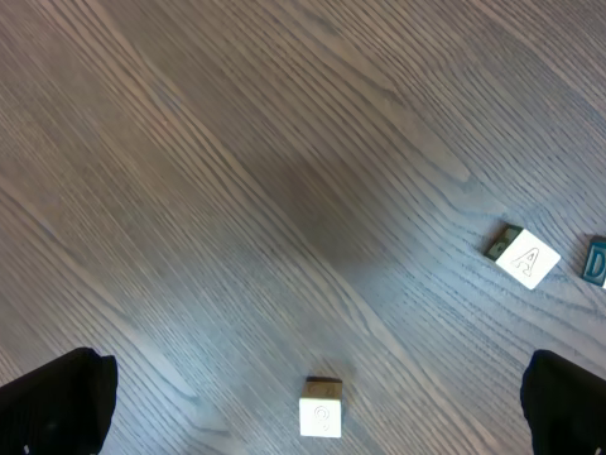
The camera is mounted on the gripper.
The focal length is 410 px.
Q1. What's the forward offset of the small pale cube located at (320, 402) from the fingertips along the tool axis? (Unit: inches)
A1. approx. 5.7 in

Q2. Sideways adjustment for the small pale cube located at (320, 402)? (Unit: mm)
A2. 13 mm to the right

